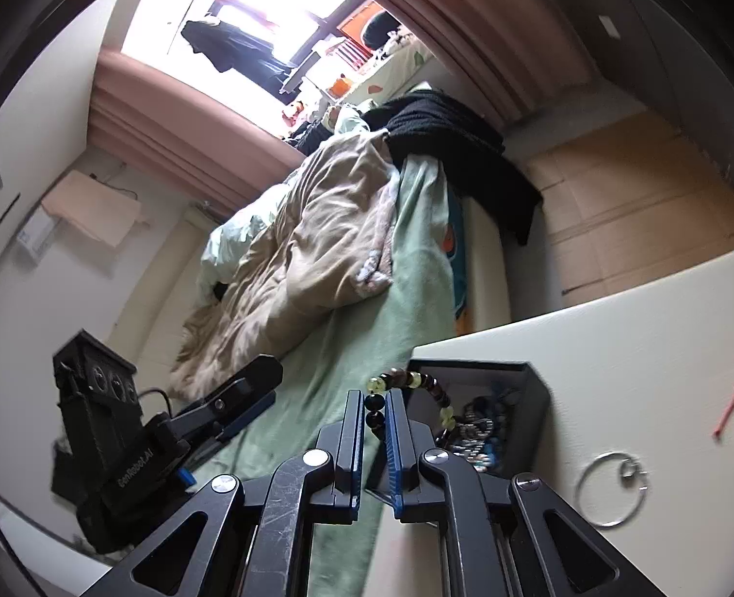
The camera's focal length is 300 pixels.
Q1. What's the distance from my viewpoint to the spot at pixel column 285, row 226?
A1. Maybe 87.8 centimetres.

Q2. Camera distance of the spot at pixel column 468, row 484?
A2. Around 6.1 centimetres.

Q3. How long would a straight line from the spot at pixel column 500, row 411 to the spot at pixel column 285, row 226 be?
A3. roughly 83.2 centimetres

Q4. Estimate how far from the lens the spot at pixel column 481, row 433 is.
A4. Approximately 17.7 centimetres.

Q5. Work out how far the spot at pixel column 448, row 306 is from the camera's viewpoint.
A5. I'd say 43.2 centimetres.

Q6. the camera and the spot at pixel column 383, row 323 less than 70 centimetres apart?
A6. yes

